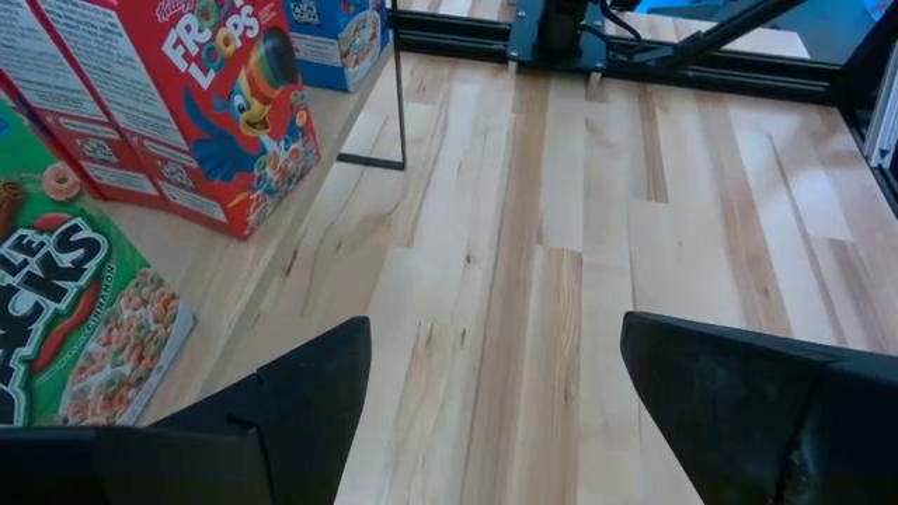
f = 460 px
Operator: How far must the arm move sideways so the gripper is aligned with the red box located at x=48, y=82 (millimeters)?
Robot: left by 171
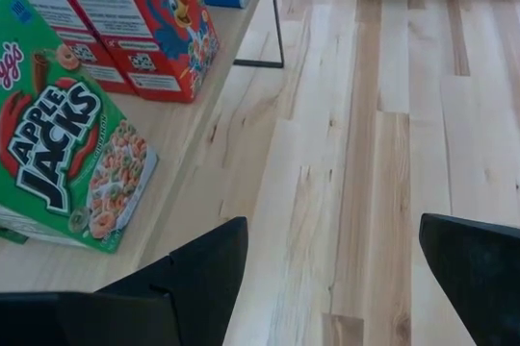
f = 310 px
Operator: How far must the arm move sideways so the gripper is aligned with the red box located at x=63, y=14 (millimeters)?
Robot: left by 157
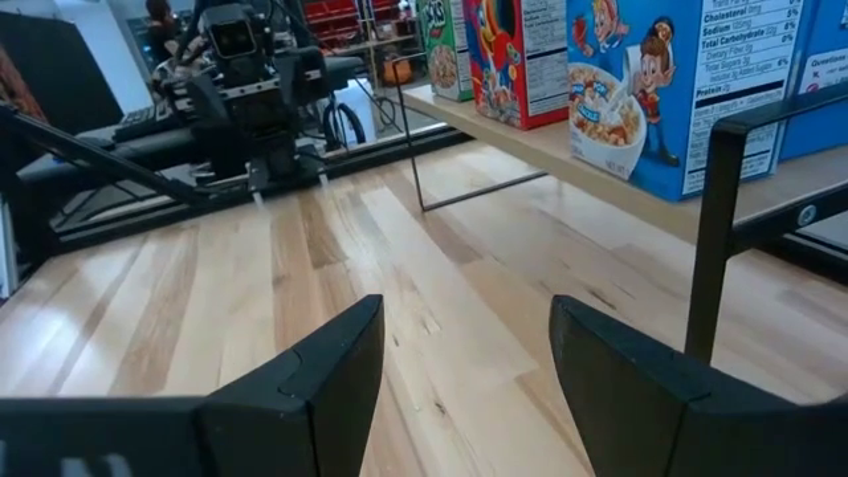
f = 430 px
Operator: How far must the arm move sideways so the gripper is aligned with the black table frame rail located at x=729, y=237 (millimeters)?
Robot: right by 88
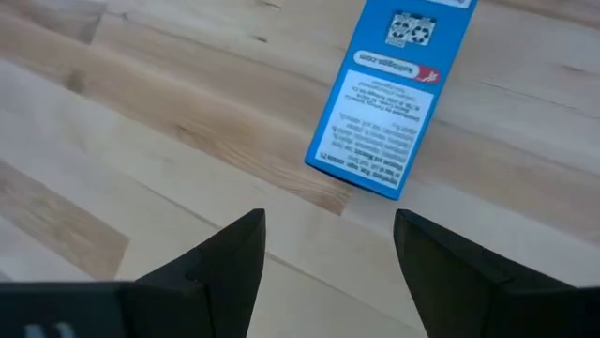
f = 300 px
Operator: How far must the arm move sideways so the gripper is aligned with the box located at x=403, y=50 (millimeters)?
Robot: right by 31
